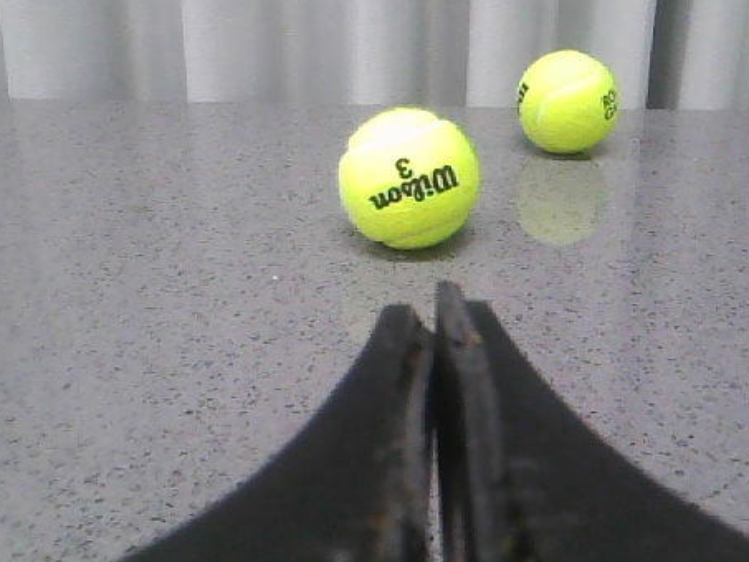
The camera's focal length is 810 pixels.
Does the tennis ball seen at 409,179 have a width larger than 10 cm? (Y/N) N
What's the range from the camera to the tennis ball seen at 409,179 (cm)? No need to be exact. 37 cm
